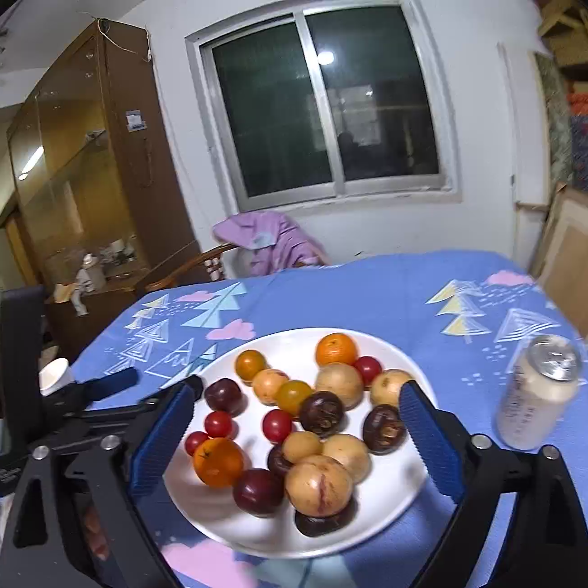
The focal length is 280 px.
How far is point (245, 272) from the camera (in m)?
1.49
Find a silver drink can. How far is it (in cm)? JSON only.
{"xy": [528, 395], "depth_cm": 14.7}
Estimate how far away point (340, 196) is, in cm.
131.1
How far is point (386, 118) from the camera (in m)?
1.06
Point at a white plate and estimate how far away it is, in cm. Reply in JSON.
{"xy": [397, 476], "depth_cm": 17.5}
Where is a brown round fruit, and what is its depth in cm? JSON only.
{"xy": [339, 378], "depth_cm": 24.5}
